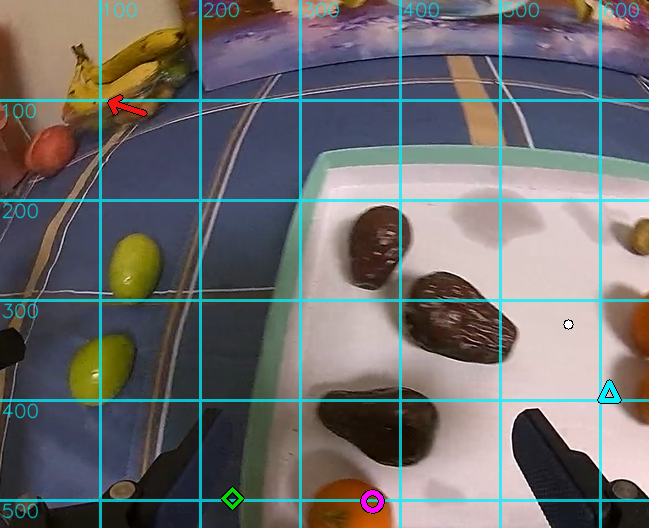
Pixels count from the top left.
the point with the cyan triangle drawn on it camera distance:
138 millimetres.
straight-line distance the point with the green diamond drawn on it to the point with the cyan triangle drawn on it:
199 millimetres.
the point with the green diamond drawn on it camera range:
158 millimetres.
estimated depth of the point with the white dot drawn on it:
164 millimetres.
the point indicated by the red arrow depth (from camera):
408 millimetres.
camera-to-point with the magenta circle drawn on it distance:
122 millimetres.
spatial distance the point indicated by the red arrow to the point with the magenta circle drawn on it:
521 millimetres.
